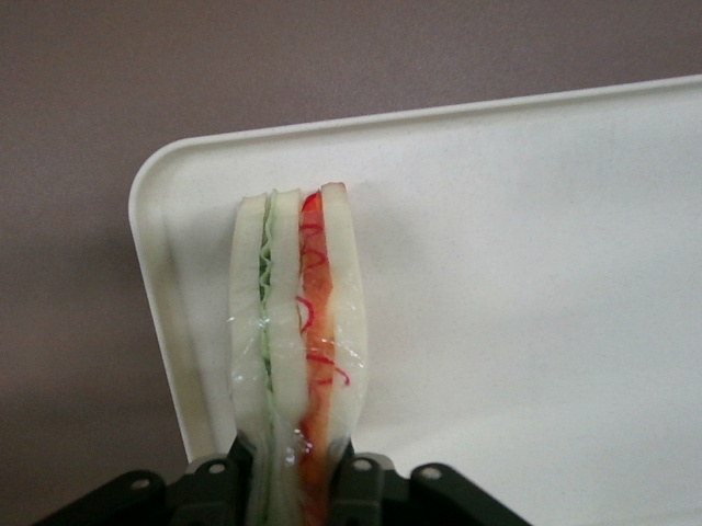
Compute the norm of the vector from the surface at (308,132) to the cream tray at (527,274). Answer in centimetres. Answer in a sentence. Answer: The estimated distance from the cream tray at (527,274) to the surface at (308,132) is 13.3 centimeters.
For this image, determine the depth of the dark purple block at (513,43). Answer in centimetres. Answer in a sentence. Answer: I can't answer that: there isn't a dark purple block in the photo.
What's the camera depth reading for the surface at (559,94)? Answer in centimetres. Answer in a sentence. Answer: The estimated depth of the surface at (559,94) from the camera is 20.7 centimeters.
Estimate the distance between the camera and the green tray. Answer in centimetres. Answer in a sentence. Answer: I can't tell, because I don't see any green tray.
please estimate depth for the sandwich
Answer in centimetres. Answer in a sentence. Answer: The camera is separated from the sandwich by 14.0 centimeters.
